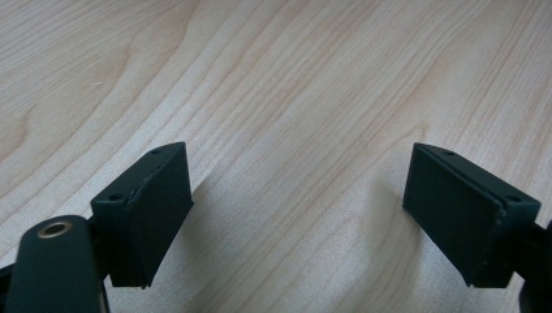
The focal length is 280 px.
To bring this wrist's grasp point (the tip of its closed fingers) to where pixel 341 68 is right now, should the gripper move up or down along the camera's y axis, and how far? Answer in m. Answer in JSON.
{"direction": "up", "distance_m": 0.043}

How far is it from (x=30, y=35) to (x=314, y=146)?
151 mm

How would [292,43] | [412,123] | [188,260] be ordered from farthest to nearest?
[292,43], [412,123], [188,260]

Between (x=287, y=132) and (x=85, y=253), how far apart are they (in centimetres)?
8.0

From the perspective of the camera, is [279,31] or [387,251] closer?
[387,251]

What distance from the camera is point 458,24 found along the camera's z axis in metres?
0.145

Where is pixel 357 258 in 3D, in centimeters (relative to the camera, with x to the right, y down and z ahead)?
(2.7, 3.4, 9.4)

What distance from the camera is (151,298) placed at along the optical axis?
3.48 inches

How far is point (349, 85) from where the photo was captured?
12.6 centimetres

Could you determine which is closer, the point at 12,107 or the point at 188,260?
the point at 188,260

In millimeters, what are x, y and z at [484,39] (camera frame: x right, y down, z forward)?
(104, -58, 139)

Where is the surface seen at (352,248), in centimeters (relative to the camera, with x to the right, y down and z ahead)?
(2.6, 3.1, 9.5)

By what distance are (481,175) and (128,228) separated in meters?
0.083

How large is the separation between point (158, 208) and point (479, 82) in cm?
14.2

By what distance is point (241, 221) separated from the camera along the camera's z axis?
0.099m

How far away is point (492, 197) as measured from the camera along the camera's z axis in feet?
0.199

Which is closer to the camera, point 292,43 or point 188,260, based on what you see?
point 188,260

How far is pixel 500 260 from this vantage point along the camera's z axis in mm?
62

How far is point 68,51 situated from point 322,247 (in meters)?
0.147

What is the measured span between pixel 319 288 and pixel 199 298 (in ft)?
0.124

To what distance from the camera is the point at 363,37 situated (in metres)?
0.140

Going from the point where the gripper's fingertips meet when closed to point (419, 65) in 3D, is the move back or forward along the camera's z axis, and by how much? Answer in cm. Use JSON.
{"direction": "forward", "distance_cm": 2.0}

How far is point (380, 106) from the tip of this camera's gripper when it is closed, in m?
0.043

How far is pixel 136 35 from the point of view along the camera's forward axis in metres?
0.140

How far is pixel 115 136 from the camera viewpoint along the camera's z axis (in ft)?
0.376

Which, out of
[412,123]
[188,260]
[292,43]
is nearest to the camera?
[188,260]

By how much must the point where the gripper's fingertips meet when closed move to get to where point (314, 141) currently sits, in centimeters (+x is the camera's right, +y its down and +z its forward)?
(0.5, -0.8, 0.2)
